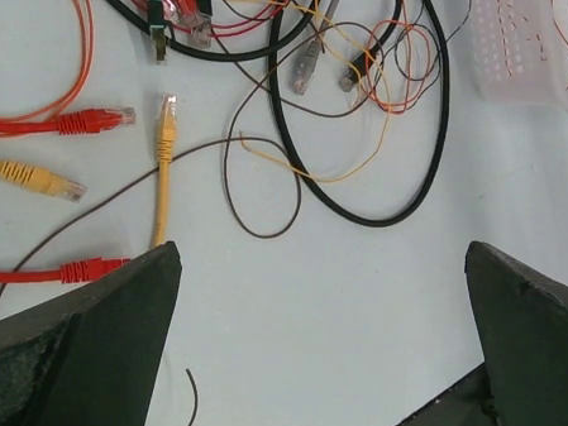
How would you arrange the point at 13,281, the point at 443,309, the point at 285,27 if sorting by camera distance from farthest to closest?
the point at 443,309
the point at 285,27
the point at 13,281

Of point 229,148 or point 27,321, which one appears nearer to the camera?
point 27,321

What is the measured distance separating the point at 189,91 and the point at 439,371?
336mm

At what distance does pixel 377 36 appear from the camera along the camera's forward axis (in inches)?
16.92

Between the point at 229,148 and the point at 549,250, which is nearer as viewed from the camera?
the point at 229,148

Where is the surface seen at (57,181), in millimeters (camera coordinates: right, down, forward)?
(-127, -18, 288)

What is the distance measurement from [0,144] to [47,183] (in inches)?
1.28

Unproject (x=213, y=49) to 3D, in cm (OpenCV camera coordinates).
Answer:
(-4.9, -11.5, 34.9)

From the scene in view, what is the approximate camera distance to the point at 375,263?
42.2cm

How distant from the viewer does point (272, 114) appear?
373 millimetres

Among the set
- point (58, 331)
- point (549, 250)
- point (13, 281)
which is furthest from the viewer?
point (549, 250)

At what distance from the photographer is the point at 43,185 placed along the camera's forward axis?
285 millimetres

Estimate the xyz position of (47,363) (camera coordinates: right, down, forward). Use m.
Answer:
(-0.038, 0.024, 0.084)

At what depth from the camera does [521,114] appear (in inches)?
21.48

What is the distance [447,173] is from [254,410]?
0.28 metres

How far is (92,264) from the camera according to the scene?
11.51 inches

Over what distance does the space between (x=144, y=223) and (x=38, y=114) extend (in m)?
0.09

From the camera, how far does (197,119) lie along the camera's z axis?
1.124 ft

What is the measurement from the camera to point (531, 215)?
549 mm

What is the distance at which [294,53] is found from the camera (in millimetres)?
383

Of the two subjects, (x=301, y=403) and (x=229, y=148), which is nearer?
(x=229, y=148)

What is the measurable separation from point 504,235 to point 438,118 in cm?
15.6

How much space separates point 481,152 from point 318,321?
26.1 centimetres
